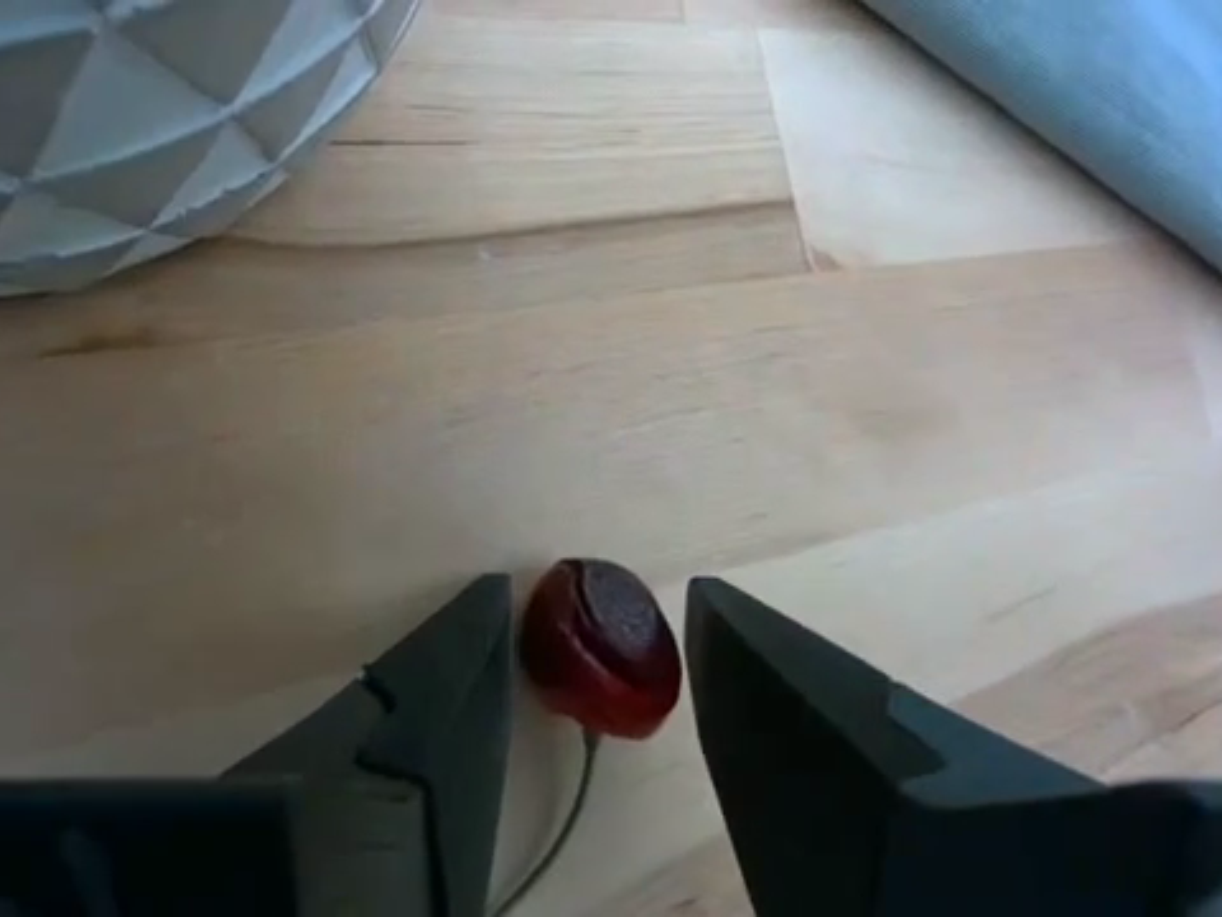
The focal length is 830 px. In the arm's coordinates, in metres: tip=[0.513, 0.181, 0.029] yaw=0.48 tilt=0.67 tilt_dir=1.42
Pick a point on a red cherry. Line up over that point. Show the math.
Red cherry: at (602, 661)
Spot straight below the gripper: (602, 609)
Offset right in the image: about -0.003 m
Offset up in the image: about -0.006 m
Image right, in the arm's axes = (cos(yaw), sin(yaw)) = (cos(0.48), sin(0.48)) = (0.887, 0.462)
Image up, in the arm's axes = (-sin(yaw), cos(yaw)) = (-0.462, 0.887)
Move = offset right * image right + offset up * image up = -0.003 * (0.887, 0.462) + (-0.006) * (-0.462, 0.887) = (0.000, -0.007) m
Target = tip + move = (0.513, 0.181) + (0.000, -0.007) = (0.513, 0.174) m
Length of the move = sqrt(0.000^2 + (-0.007)^2) = 0.007 m
Lined up to begin with (within 0.02 m)? 0.007 < 0.02, so yes
